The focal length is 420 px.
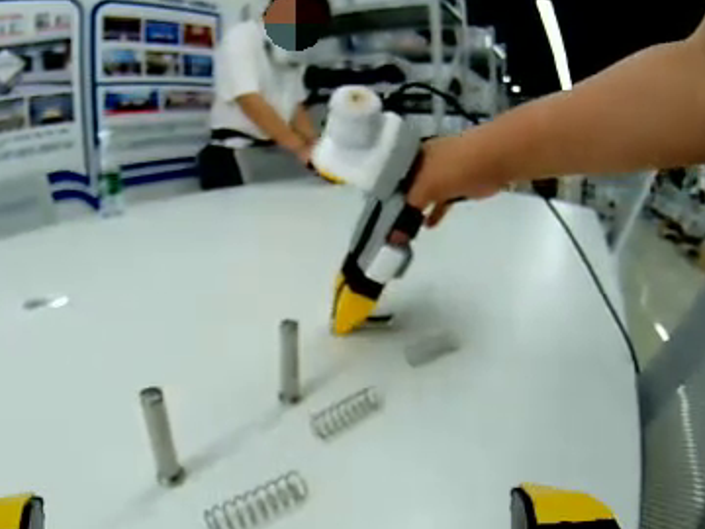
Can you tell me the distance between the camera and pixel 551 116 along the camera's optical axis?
26.0 centimetres

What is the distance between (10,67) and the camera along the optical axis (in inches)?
53.40

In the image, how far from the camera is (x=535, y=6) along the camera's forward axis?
3.750m

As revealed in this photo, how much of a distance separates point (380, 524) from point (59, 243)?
31.10 inches

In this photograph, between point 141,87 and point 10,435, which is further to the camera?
point 141,87

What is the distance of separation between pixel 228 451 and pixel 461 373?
0.189 meters

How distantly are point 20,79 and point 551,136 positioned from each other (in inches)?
88.90

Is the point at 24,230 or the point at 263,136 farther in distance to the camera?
the point at 263,136

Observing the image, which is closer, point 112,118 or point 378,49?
point 112,118

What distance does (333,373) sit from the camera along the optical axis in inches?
12.10

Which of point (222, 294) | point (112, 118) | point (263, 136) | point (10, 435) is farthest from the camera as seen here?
point (112, 118)

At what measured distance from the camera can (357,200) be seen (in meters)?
1.101

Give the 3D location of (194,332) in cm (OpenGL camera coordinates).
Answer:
(-14.3, -6.1, -35.7)

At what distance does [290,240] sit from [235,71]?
984 millimetres

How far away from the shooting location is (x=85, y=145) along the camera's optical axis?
1846 mm

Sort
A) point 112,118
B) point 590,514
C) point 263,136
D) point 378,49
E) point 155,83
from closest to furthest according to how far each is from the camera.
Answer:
point 590,514 < point 263,136 < point 112,118 < point 155,83 < point 378,49

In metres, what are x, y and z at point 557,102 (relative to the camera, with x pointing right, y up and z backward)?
(0.151, 0.116, -0.257)

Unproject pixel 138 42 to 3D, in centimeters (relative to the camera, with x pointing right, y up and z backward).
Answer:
(-117.2, 135.6, -195.4)

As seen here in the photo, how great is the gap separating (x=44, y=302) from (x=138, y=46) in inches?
87.75

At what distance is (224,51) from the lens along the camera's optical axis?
4.424 ft

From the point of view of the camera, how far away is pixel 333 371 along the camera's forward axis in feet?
1.016

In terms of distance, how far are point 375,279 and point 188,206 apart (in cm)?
83.2

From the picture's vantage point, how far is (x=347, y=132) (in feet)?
0.946
